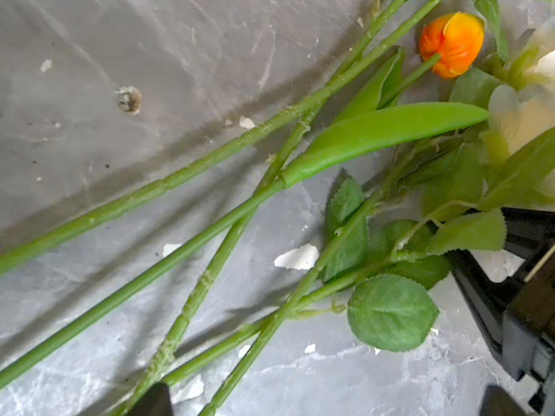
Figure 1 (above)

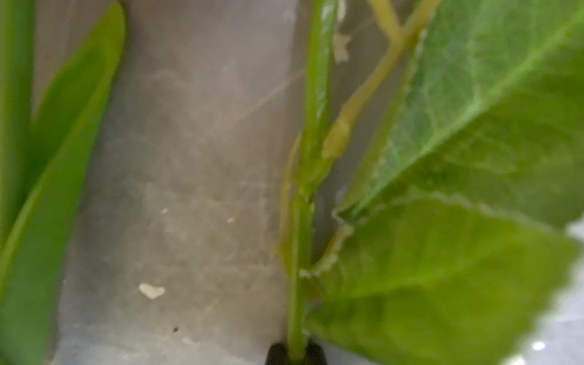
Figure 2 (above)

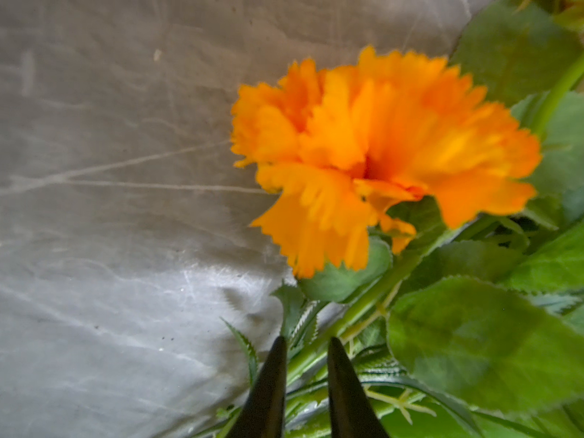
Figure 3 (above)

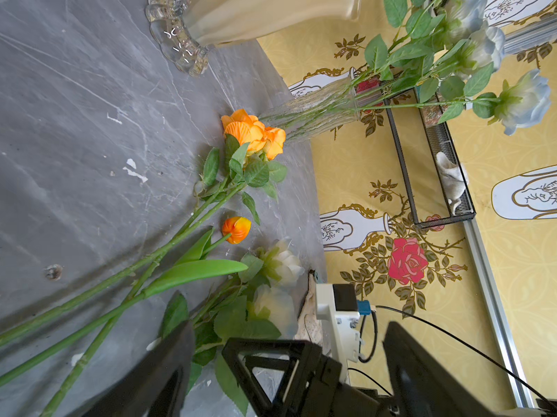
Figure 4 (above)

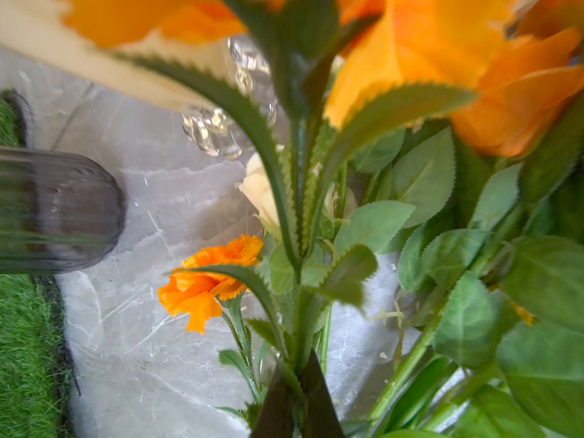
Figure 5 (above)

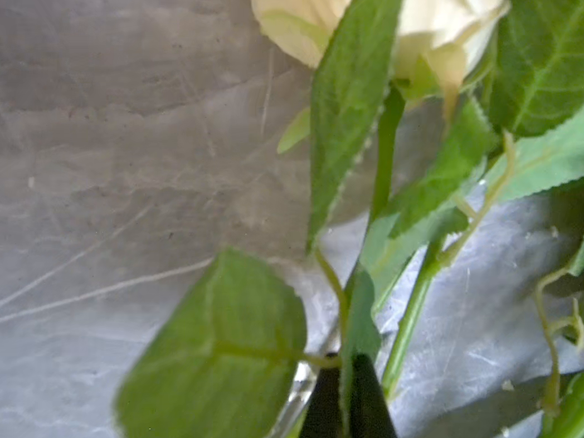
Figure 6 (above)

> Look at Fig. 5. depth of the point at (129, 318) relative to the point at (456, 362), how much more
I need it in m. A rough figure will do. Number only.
0.09
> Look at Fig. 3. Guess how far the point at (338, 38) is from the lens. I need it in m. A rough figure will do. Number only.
0.08
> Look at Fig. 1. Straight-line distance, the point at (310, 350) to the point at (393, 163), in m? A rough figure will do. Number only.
0.11
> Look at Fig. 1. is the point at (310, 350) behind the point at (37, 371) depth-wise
Yes
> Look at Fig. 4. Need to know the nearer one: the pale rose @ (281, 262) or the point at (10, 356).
point at (10, 356)
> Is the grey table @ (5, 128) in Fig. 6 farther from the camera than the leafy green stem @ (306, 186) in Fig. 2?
Yes
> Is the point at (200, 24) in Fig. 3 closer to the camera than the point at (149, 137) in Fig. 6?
Yes
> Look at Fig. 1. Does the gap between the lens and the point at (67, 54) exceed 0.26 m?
No
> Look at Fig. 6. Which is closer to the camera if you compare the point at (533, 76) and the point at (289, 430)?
point at (533, 76)
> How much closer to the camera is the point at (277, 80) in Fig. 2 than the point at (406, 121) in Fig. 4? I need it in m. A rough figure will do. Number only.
0.70
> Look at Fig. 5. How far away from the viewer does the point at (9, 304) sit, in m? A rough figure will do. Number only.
0.26
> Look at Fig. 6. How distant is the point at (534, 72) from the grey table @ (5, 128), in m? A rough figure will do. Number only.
0.15
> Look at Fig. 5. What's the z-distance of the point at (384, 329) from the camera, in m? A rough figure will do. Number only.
0.18
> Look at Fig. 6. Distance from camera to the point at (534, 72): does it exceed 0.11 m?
No
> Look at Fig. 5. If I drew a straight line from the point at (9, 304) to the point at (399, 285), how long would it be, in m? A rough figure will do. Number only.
0.39
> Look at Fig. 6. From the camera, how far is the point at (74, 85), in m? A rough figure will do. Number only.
0.12
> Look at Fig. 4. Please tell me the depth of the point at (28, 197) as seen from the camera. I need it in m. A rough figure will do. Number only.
0.16
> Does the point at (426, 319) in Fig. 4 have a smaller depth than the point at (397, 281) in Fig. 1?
No
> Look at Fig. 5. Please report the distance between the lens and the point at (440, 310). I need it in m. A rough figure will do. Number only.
0.15
